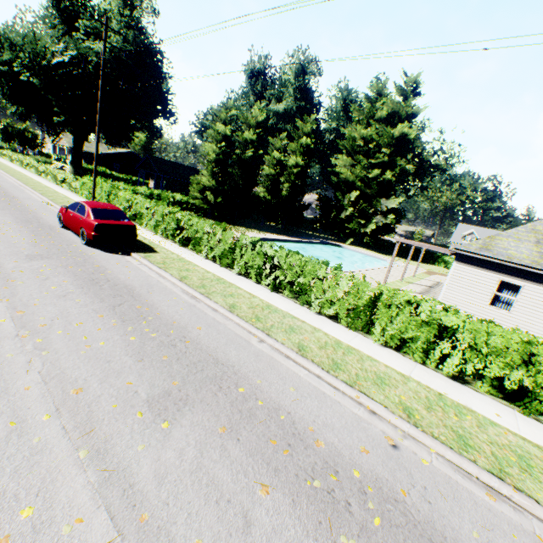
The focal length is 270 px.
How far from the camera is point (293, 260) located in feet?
34.3

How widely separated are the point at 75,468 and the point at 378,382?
579cm

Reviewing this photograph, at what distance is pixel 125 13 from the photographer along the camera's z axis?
29.6 m

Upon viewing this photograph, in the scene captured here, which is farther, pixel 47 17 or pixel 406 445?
pixel 47 17

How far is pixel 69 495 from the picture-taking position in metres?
2.94

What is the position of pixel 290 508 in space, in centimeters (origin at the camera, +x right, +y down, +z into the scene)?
(23, 292, 334)

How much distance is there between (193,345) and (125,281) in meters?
4.16

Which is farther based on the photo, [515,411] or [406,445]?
[515,411]

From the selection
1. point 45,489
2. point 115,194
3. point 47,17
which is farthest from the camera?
point 47,17

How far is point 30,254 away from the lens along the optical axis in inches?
357

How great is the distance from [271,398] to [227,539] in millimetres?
2347

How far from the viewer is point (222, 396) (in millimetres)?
4887

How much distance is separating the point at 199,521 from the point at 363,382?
14.2 ft

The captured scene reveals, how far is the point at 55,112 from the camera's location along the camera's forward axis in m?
34.6

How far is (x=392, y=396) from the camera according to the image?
5941 millimetres

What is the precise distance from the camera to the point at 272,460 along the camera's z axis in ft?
12.8

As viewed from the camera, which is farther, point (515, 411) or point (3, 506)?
point (515, 411)

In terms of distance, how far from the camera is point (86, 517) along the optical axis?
2797mm

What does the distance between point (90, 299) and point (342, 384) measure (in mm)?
6611

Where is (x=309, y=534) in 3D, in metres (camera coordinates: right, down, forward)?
(0.43, 3.02, 3.12)

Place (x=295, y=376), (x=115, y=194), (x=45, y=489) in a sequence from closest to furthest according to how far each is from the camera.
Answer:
(x=45, y=489), (x=295, y=376), (x=115, y=194)

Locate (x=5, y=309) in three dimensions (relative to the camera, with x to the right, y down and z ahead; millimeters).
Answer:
(-5725, 813, 5844)

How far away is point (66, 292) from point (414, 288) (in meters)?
20.3
